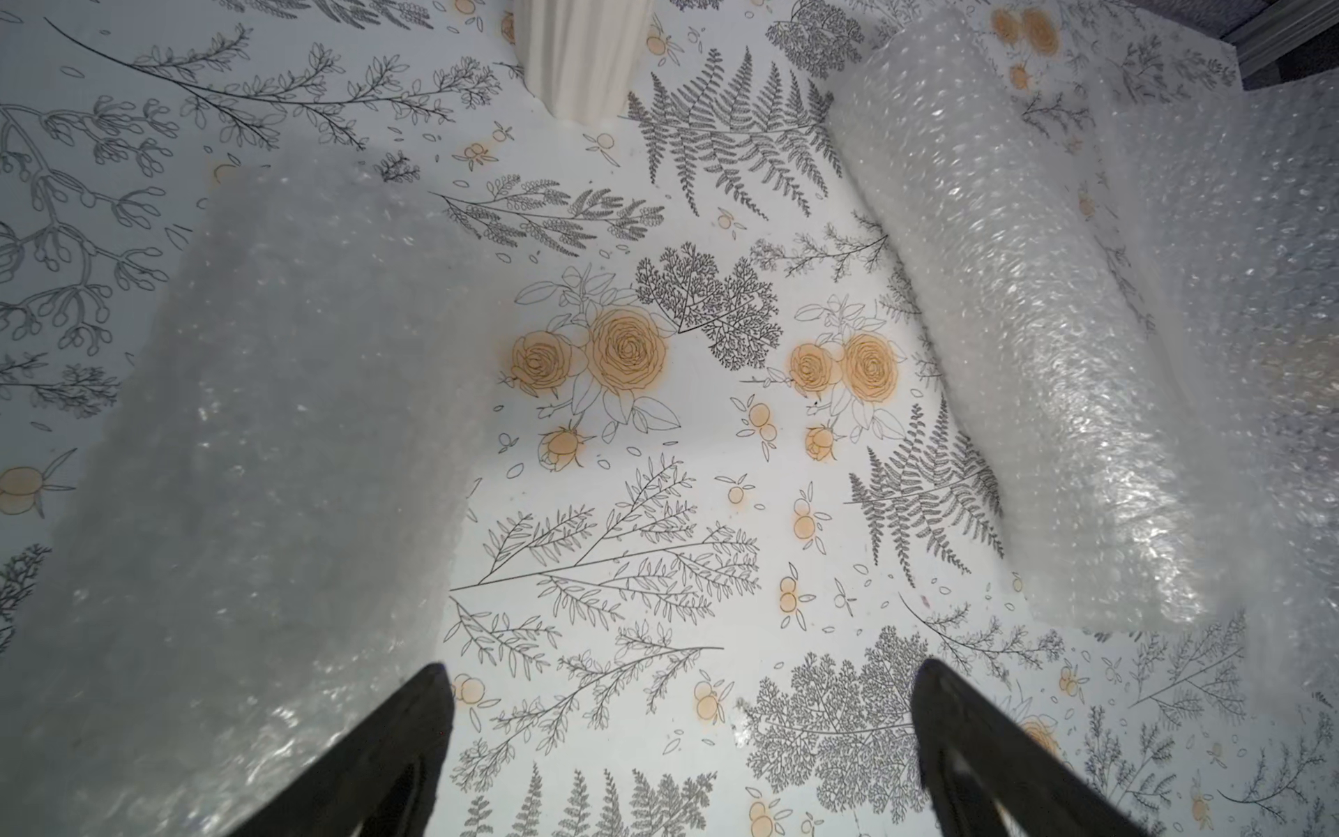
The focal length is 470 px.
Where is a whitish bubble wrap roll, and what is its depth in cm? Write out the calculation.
Position in the image: (1062, 399)
Edge pixels: (900, 35), (1156, 626)
Span in the image = √((1156 − 900)² + (626 − 35)²) = 644 px
True span ≈ 30.5 cm
Depth = focal length × true span ÷ span in the image = 470 × 30.5 ÷ 644 = 22.3 cm
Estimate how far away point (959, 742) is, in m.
0.077
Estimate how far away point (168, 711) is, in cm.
10.6
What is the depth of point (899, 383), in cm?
28.5
